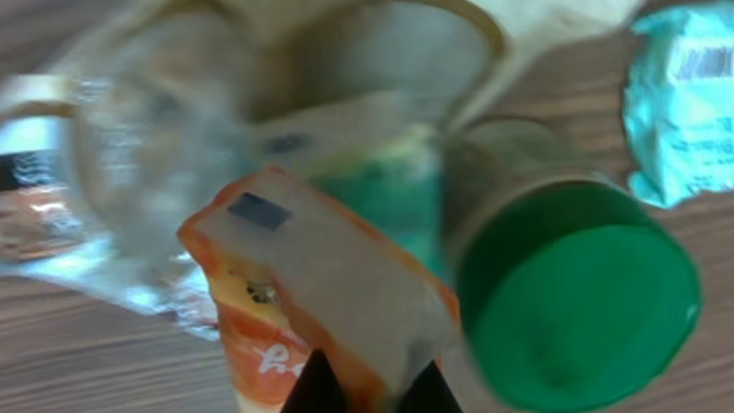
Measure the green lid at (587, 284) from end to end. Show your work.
Real span: about 6.1 cm
Opposite edges: (490, 382), (651, 221)
Span in pixels = sqrt((651 - 490)^2 + (382 - 221)^2) = 228 px
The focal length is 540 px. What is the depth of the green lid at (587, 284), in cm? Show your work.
Distance = focal length * real span / span in pixels = 540 * 6.1 / 228 = 14.4 cm
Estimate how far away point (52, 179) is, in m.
0.164
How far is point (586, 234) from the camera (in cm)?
13.5
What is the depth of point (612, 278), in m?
0.142
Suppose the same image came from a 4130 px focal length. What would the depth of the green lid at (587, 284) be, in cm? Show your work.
Distance = focal length * real span / span in pixels = 4130 * 6.1 / 228 = 110.5 cm
